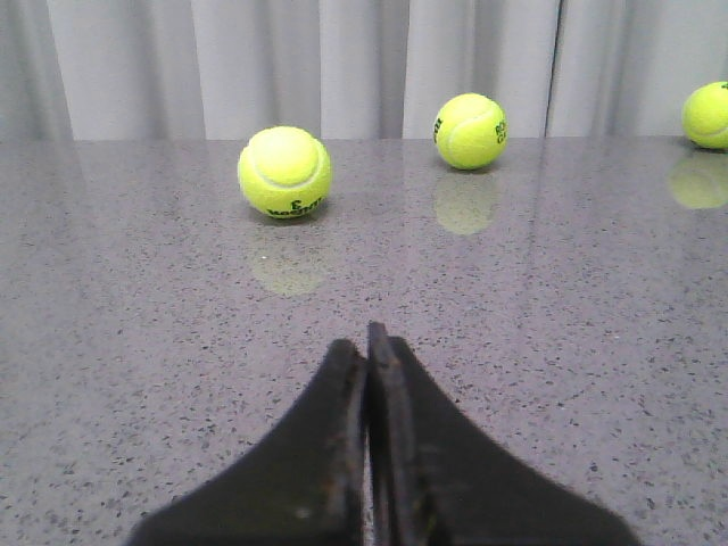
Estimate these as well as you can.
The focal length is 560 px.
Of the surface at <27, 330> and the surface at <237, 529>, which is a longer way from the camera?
the surface at <27, 330>

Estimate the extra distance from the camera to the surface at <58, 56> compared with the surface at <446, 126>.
around 11.6 cm

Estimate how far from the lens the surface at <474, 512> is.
around 6.1 cm

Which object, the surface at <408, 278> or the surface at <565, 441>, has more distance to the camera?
the surface at <408, 278>

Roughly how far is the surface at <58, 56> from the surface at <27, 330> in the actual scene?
around 44.6 cm

